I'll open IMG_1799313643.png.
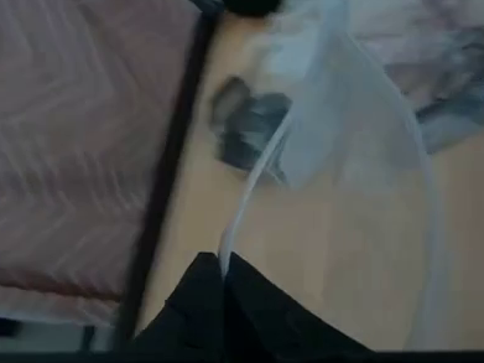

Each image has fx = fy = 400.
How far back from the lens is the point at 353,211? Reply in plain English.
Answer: The point at 353,211 lies at roughly 32.4 cm from the camera.
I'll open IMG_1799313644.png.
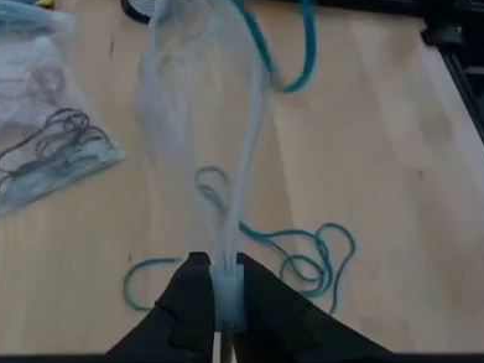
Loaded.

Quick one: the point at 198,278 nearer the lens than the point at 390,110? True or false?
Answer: True
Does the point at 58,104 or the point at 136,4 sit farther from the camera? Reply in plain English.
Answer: Comparing how far the point at 58,104 and the point at 136,4 are from the camera, the farther is the point at 136,4.
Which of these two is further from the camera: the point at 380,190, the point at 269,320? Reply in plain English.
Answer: For the point at 380,190 versus the point at 269,320, the deeper object is the point at 380,190.
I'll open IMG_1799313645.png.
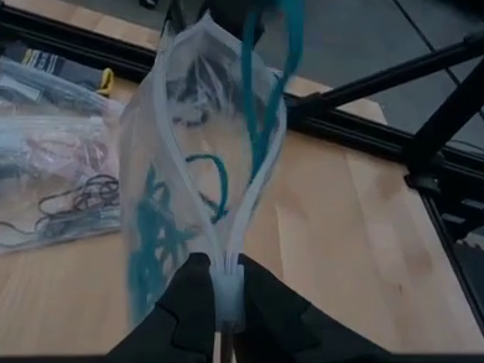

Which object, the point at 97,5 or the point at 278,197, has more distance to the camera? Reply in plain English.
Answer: Between the point at 97,5 and the point at 278,197, the one lying at greater depth is the point at 97,5.
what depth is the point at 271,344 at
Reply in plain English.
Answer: From the viewpoint of this photo, the point at 271,344 is 6.7 cm away.
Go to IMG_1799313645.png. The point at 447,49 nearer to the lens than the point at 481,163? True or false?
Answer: True
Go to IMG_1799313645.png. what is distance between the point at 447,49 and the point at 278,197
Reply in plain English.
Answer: The distance of the point at 447,49 from the point at 278,197 is about 31.3 cm.
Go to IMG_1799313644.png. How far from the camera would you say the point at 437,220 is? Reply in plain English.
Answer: The point at 437,220 is at a depth of 41.6 cm.
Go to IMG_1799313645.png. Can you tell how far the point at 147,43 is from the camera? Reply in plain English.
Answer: From where the picture was taken, the point at 147,43 is about 67.0 cm away.
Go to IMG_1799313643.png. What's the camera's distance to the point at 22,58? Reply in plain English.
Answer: The camera depth at the point at 22,58 is 90.3 cm.
